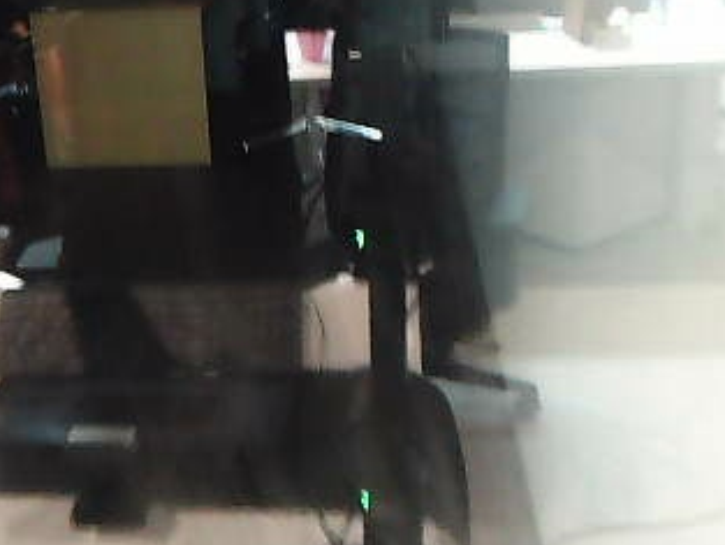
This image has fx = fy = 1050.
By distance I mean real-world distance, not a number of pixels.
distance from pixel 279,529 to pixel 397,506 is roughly 133 millimetres
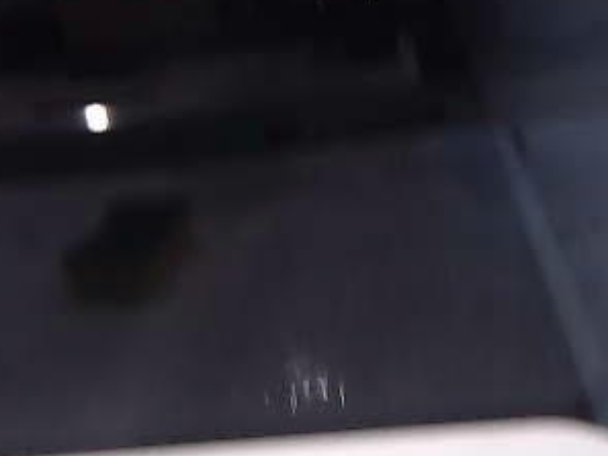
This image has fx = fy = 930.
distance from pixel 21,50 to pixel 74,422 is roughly 202 millimetres
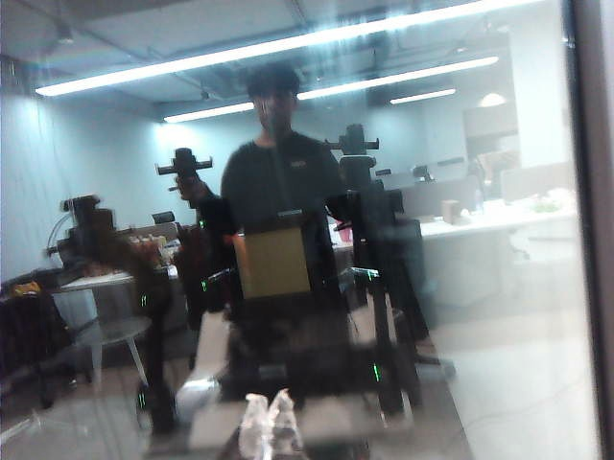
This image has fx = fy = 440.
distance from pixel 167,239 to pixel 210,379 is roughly 3045 millimetres
